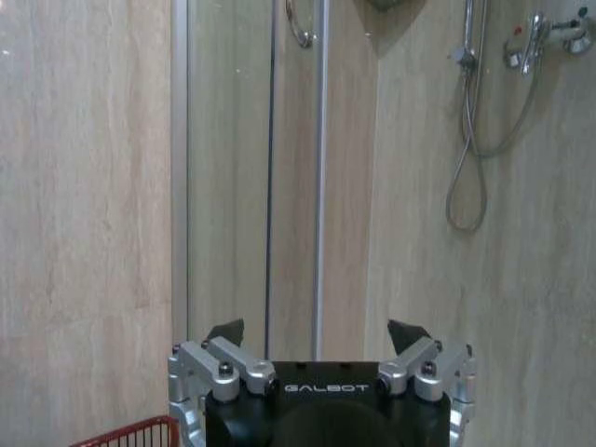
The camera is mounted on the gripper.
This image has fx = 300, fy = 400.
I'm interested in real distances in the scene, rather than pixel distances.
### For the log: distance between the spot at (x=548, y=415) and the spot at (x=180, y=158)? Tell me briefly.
Just about 117.3 cm.

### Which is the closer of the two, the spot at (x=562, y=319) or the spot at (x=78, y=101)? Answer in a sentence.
The spot at (x=78, y=101) sits closer.

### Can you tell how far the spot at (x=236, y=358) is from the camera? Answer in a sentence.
I'd estimate 14.2 cm.

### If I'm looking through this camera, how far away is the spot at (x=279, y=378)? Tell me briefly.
Roughly 14.2 cm from the viewpoint.

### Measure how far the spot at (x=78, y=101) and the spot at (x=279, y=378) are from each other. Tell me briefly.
Roughly 72.8 cm in a straight line.

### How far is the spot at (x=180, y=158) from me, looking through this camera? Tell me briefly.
76.0 cm, roughly.

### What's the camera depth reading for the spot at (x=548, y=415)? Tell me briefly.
About 89.4 cm.

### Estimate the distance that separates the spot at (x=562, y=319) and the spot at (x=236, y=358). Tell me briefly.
Straight line: 106.7 cm.

